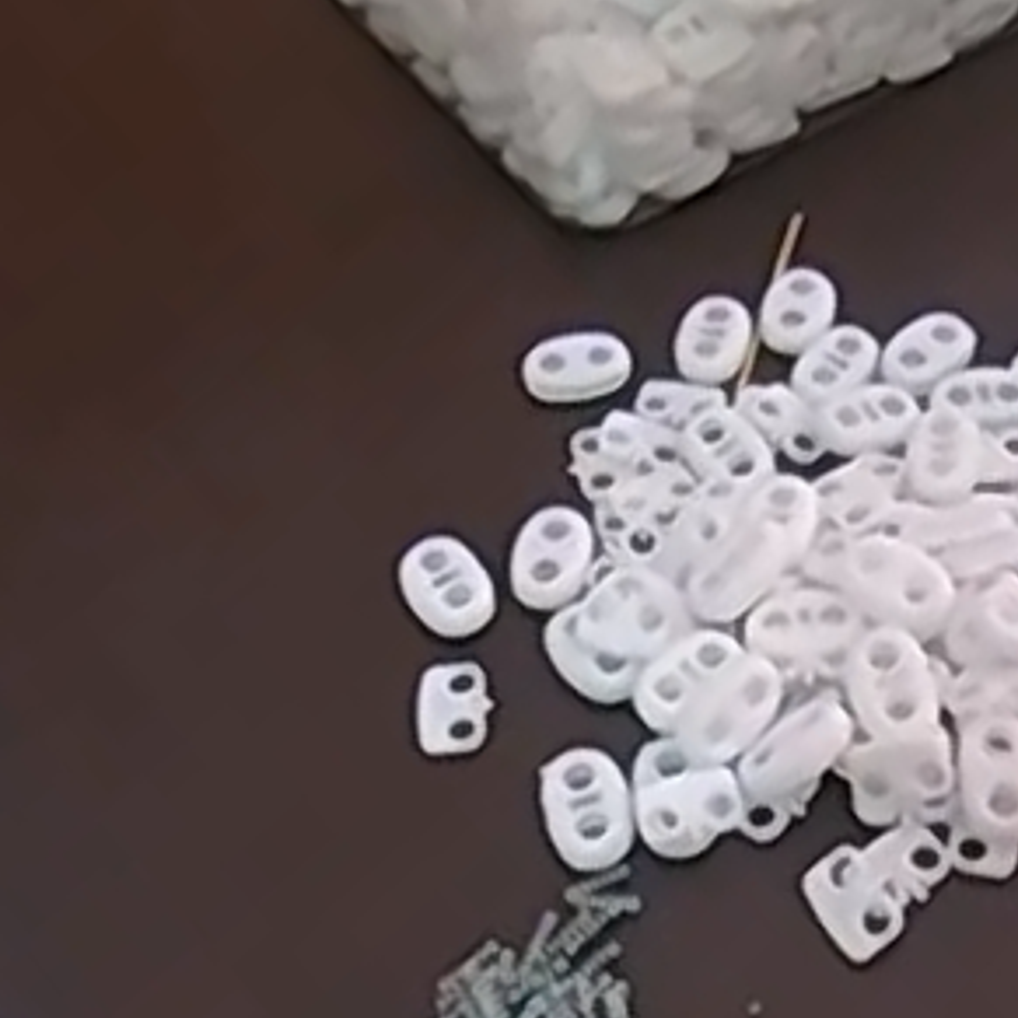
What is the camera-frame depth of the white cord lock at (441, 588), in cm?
38.0
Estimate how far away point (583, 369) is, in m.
0.413
